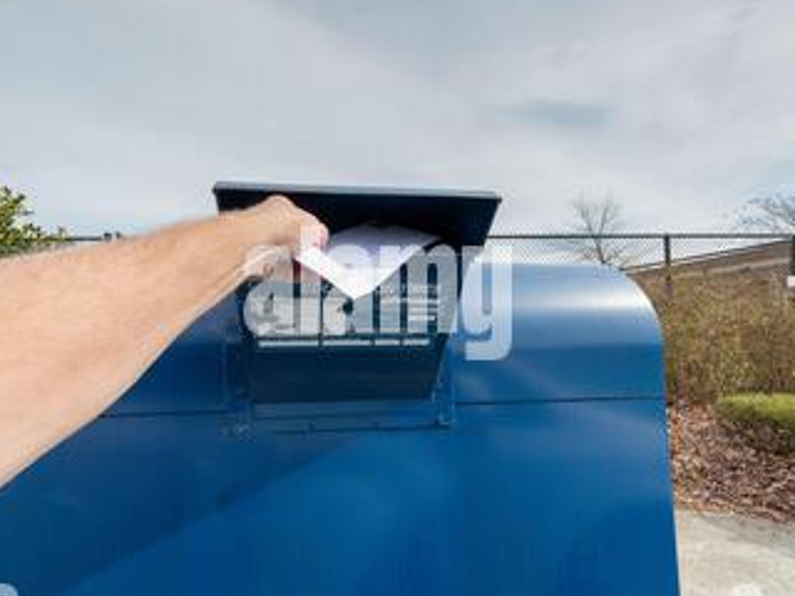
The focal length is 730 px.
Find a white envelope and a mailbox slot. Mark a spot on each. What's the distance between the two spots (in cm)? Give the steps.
White envelope: pixel (363, 257), depth ≈ 74.0 cm
Mailbox slot: pixel (366, 324), depth ≈ 83.2 cm
Offset across the image ≈ 6.8 cm
Depth offset = 83.2 - 74.0 = 9.2 cm
Distance = √(offset across the image² + depth offset²) = √(6.8² + 9.2²) = 11.4 cm
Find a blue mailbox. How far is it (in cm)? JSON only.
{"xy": [341, 497], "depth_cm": 85.2}
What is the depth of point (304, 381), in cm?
84.6
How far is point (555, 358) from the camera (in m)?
0.90
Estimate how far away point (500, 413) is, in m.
0.88
